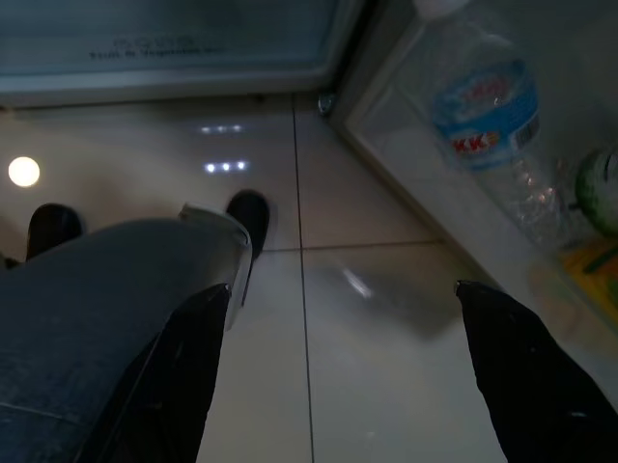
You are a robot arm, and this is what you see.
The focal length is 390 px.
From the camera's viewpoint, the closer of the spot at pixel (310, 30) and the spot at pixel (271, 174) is the spot at pixel (310, 30).
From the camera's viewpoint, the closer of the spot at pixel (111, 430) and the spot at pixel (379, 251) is the spot at pixel (111, 430).
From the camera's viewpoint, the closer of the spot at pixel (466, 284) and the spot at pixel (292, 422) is the spot at pixel (466, 284).
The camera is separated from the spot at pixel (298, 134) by 62.9 cm.
